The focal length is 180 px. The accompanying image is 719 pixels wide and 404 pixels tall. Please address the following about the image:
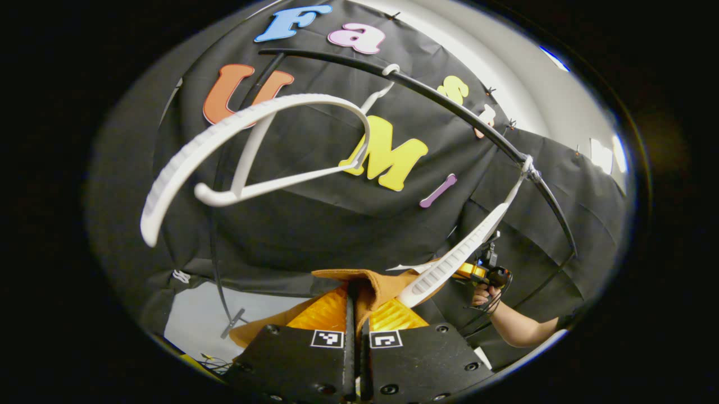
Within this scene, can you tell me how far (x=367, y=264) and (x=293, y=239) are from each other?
0.507 m

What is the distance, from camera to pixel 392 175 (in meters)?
0.714

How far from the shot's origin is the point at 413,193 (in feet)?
2.665

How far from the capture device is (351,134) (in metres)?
0.568

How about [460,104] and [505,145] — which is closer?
[505,145]

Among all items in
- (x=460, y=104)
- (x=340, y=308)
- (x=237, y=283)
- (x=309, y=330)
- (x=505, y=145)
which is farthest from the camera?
(x=237, y=283)

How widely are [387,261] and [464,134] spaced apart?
3.145ft

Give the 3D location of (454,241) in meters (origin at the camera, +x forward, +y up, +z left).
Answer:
(1.037, -0.278, -0.636)

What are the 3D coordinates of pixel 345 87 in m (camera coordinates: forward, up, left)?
(0.469, 0.433, 0.041)

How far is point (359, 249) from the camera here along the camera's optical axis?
928mm

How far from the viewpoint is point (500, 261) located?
0.672 meters

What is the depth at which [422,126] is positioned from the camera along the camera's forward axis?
2.082 ft

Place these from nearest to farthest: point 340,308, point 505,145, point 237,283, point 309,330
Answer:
point 309,330, point 340,308, point 505,145, point 237,283

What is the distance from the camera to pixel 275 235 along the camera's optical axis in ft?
2.319

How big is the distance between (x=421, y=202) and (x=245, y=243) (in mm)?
876

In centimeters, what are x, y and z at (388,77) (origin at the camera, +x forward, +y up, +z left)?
(14.4, 15.4, -3.3)

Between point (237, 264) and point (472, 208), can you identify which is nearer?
point (237, 264)

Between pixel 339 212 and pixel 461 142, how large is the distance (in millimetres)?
710

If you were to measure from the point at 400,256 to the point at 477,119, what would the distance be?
107.2 centimetres

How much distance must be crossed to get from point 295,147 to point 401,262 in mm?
1046

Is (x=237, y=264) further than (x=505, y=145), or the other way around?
(x=237, y=264)

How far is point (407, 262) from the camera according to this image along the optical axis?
1.179m

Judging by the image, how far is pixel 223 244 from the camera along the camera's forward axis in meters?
0.643
